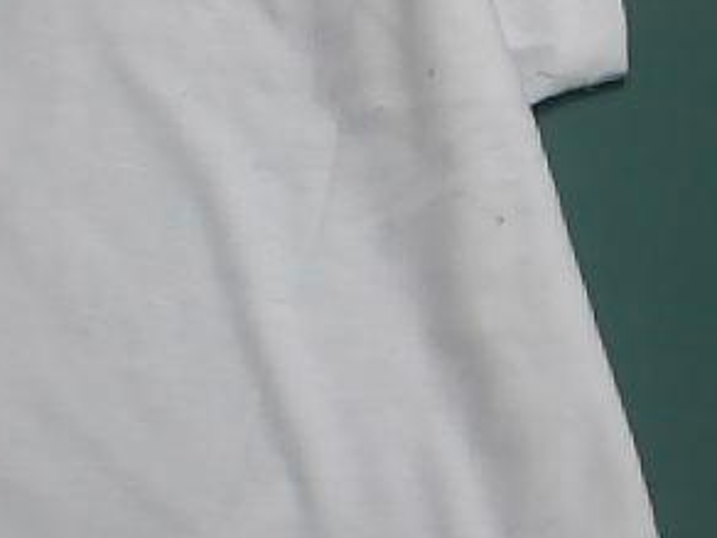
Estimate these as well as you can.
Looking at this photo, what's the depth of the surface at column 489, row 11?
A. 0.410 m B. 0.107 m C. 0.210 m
A. 0.410 m
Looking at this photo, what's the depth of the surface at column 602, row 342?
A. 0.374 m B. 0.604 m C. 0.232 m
A. 0.374 m
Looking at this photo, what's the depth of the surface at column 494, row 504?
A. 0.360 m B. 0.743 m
A. 0.360 m
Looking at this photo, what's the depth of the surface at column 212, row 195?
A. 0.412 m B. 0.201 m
A. 0.412 m
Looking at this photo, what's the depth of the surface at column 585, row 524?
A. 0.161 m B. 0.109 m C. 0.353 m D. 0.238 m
C. 0.353 m
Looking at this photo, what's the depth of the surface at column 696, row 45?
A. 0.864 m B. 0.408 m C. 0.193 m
B. 0.408 m
